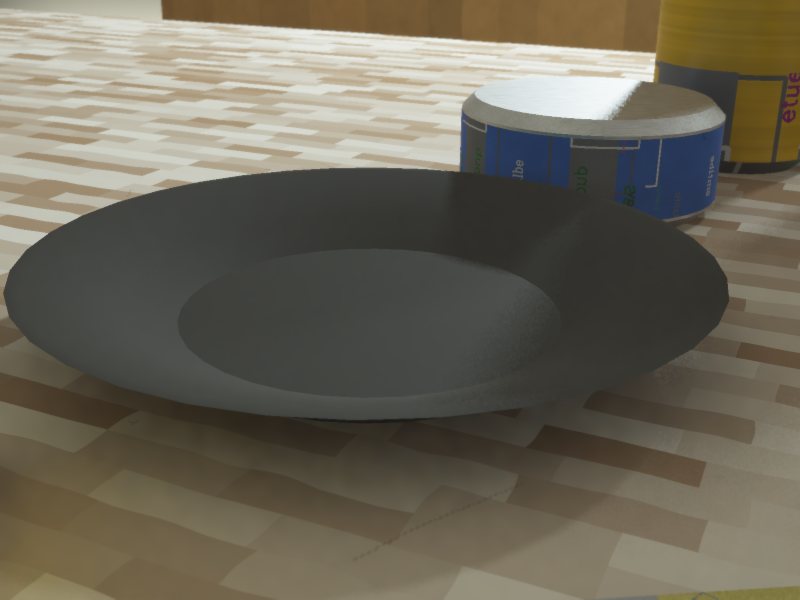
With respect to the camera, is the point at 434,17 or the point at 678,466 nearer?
the point at 678,466

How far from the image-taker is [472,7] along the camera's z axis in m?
3.376

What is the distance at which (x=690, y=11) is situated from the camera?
14.09 inches

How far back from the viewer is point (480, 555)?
0.154 metres

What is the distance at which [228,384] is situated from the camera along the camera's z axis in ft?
0.602

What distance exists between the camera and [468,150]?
0.321m

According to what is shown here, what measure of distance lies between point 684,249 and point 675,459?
0.233 ft

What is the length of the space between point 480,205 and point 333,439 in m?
0.117

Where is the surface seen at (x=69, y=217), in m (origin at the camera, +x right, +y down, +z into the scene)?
(-0.104, -0.026, 0.314)

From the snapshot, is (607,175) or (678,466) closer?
(678,466)

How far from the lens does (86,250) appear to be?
0.239 m

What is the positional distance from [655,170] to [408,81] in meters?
0.284

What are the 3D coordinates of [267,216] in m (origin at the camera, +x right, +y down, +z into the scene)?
(-0.037, -0.023, 0.280)

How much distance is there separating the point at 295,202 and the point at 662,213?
110 millimetres

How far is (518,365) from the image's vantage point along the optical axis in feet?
0.682

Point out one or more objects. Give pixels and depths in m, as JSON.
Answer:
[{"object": "plate", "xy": [366, 293], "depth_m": 0.245}]

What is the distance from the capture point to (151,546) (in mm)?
155

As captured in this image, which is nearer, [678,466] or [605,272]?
[678,466]
